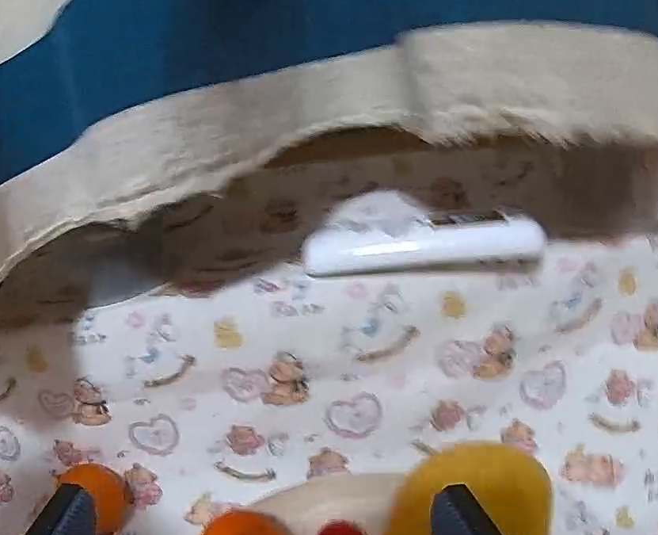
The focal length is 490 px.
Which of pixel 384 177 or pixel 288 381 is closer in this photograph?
pixel 288 381

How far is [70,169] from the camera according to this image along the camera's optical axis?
8.83 inches

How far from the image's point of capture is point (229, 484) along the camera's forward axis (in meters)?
0.298

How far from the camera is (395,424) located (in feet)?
0.976

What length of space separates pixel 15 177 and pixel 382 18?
0.743ft

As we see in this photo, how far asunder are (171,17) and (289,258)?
0.560ft

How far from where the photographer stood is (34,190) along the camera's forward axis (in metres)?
0.226

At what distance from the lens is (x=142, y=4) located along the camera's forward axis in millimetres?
179

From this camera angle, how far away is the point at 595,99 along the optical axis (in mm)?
191

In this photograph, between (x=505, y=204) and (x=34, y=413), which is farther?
(x=505, y=204)

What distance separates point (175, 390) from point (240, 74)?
18.9 cm

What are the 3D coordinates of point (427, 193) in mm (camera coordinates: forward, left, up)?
(374, -78, 59)

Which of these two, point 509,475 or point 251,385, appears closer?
point 509,475

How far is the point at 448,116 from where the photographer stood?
0.218 metres

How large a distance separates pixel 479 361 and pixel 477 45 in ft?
0.604

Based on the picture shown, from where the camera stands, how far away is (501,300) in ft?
0.918

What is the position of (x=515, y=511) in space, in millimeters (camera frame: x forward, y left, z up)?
(163, -77, -91)
